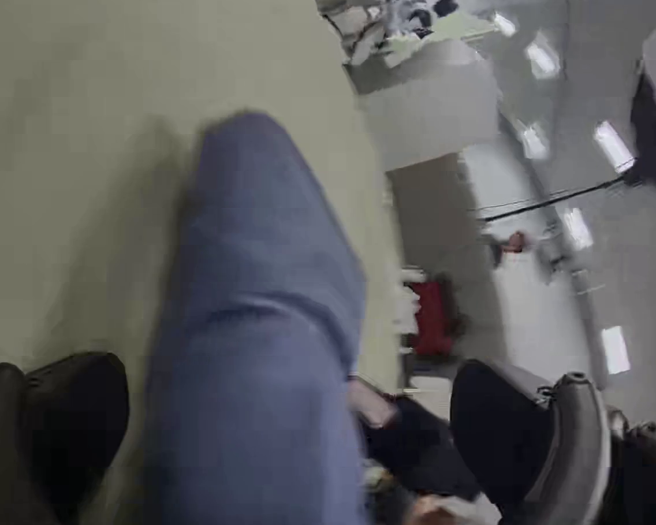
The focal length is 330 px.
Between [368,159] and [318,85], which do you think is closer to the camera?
[318,85]

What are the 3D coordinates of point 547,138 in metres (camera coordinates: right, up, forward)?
(5.797, 2.903, 6.940)

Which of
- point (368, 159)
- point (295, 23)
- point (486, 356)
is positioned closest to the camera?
point (295, 23)

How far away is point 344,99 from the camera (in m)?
0.689

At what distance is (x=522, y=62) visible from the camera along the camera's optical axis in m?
5.924

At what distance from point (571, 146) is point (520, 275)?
3.666 metres

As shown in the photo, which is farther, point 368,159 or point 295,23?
point 368,159

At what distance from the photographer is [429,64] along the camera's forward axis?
116.61 inches

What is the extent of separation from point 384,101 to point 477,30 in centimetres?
147.4

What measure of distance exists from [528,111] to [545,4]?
2967mm

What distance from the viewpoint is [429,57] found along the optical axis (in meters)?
3.028

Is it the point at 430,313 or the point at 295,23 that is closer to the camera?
the point at 295,23

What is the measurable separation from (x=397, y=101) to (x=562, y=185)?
236.66 inches

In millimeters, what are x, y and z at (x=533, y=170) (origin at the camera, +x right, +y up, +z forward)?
(4855, 1941, 6574)

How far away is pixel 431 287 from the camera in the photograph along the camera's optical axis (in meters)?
1.029

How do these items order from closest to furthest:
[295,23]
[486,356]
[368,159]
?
1. [295,23]
2. [368,159]
3. [486,356]

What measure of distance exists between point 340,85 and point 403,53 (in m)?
3.166

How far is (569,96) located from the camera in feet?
17.982

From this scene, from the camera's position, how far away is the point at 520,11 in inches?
190.09

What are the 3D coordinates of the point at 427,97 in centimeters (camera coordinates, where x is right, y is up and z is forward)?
(105.8, 164.8, 299.3)

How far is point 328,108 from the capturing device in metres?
0.467

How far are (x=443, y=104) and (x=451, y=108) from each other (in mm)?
117

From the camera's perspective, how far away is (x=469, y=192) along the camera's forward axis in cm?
125.3
